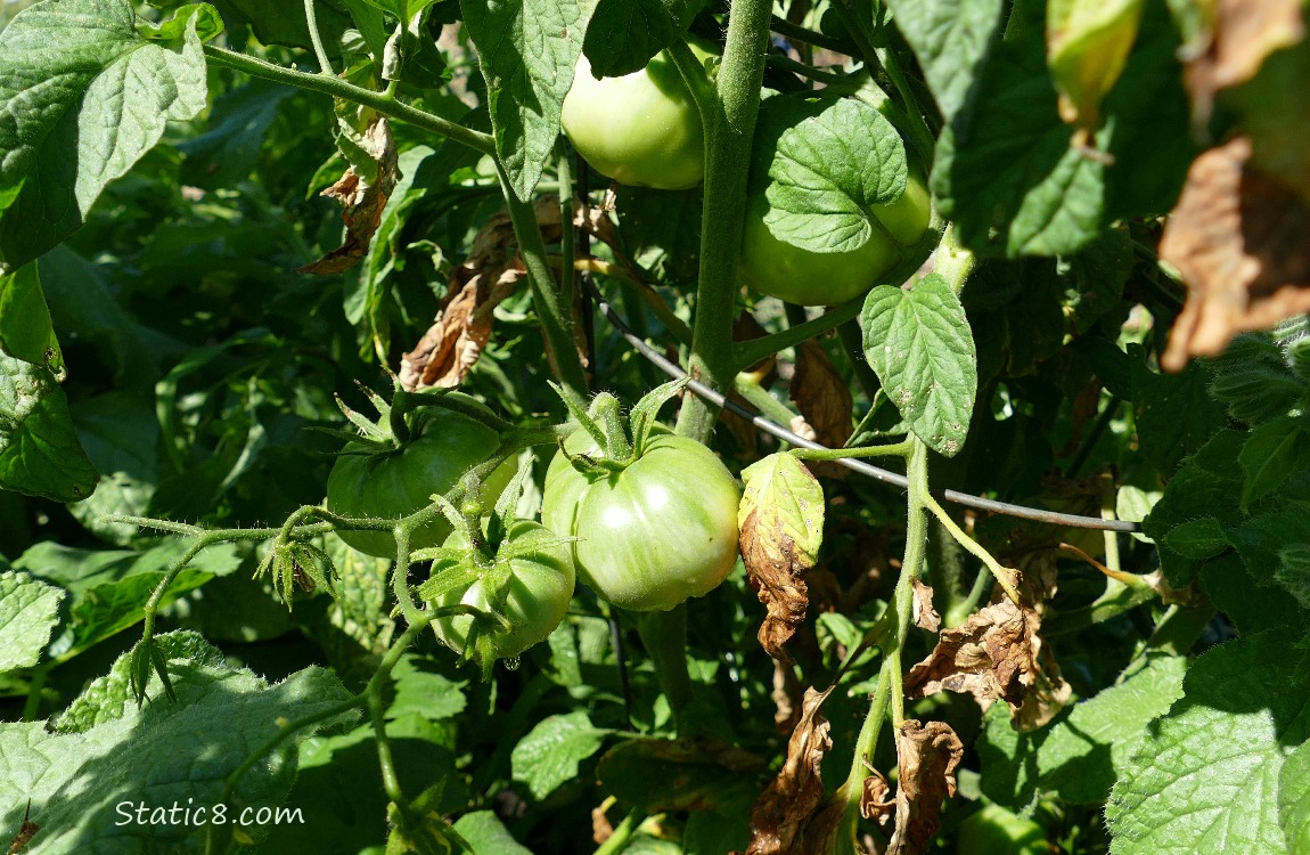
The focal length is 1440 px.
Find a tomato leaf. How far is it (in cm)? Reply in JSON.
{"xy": [924, 358], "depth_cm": 48.8}
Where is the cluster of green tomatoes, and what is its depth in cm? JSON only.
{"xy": [583, 530], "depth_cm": 50.2}
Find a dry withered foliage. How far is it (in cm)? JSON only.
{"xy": [780, 558], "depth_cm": 49.7}
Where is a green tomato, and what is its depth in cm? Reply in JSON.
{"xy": [646, 522], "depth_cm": 49.0}
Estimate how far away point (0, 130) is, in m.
0.44
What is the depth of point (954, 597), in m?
0.68
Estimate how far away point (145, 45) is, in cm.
46.8
